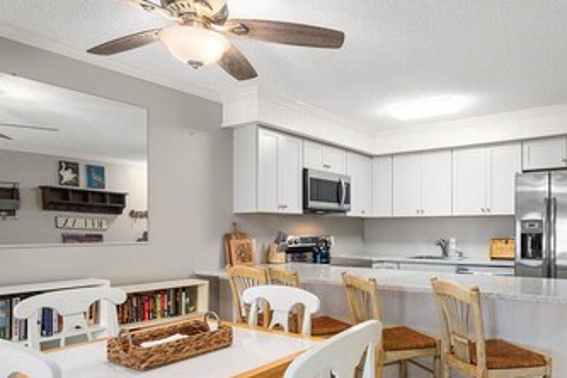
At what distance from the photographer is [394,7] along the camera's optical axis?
2.43 meters

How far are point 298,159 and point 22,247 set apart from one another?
2321 mm

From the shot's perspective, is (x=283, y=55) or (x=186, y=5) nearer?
(x=186, y=5)

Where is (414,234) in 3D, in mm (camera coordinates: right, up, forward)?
(1637, -562, 5375)

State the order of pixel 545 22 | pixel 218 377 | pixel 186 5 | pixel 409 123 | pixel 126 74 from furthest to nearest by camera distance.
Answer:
1. pixel 409 123
2. pixel 126 74
3. pixel 545 22
4. pixel 186 5
5. pixel 218 377

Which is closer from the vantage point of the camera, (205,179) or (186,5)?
(186,5)

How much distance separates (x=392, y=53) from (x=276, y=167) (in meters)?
1.59

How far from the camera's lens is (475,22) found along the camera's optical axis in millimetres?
2509

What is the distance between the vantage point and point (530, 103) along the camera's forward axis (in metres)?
3.84

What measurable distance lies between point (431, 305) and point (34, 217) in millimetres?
2515

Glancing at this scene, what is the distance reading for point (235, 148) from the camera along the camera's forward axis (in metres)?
4.27

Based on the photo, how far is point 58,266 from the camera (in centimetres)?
320

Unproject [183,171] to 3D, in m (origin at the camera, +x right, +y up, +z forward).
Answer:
(-0.77, 0.12, 3.91)

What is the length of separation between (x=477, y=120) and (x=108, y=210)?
11.2ft

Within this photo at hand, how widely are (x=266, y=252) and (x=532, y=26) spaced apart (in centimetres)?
299

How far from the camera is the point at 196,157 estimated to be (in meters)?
4.01

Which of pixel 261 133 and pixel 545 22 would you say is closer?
pixel 545 22

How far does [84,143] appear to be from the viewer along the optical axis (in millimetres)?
3358

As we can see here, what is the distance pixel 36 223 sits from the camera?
10.2ft

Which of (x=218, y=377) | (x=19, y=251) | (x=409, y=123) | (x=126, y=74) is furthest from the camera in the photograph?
(x=409, y=123)

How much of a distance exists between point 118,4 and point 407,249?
13.2 feet

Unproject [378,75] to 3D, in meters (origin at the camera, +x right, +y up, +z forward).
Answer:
(0.75, 0.84, 3.45)

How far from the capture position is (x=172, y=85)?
388cm
